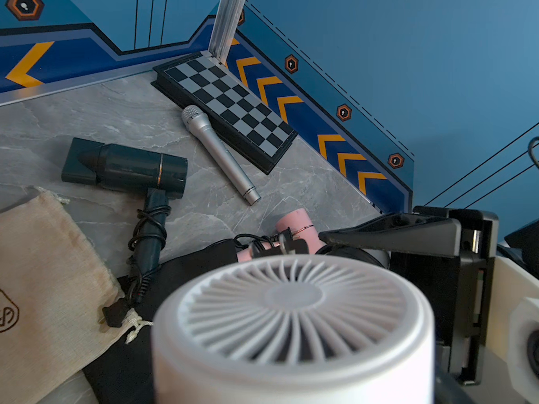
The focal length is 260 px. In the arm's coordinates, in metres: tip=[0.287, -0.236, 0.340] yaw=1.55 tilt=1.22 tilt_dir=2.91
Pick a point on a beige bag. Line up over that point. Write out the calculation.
Beige bag: at (24, 282)
Going straight down, the gripper lands at: (302, 351)
Gap right in the image: about -0.192 m
Gap up in the image: about 0.109 m
Image right, in the arm's axes = (cos(yaw), sin(yaw)) = (cos(1.55), sin(1.55)) = (0.021, 1.000)
Image up, in the arm's axes = (-sin(yaw), cos(yaw)) = (-1.000, 0.021)
Move = gap right * image right + gap up * image up = -0.192 * (0.021, 1.000) + 0.109 * (-1.000, 0.021) = (-0.113, -0.190) m
Target = tip + move = (0.287, -0.236) + (-0.113, -0.190) = (0.174, -0.426) m
Distance to move = sqrt((-0.113)^2 + (-0.190)^2) = 0.221 m
Lined up already (within 0.02 m)? 0.221 >= 0.02, so no
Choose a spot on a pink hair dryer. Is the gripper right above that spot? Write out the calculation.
Pink hair dryer: at (298, 221)
Going straight down, the gripper lands at: (302, 351)
Gap right in the image: about 0.138 m
Gap up in the image: about 0.269 m
Image right, in the arm's axes = (cos(yaw), sin(yaw)) = (cos(1.55), sin(1.55)) = (0.021, 1.000)
Image up, in the arm's axes = (-sin(yaw), cos(yaw)) = (-1.000, 0.021)
Move = gap right * image right + gap up * image up = 0.138 * (0.021, 1.000) + 0.269 * (-1.000, 0.021) = (-0.266, 0.144) m
Target = tip + move = (0.287, -0.236) + (-0.266, 0.144) = (0.021, -0.092) m
Distance to move = sqrt((-0.266)^2 + 0.144^2) = 0.302 m
Lined up (within 0.02 m)? 0.302 >= 0.02, so no
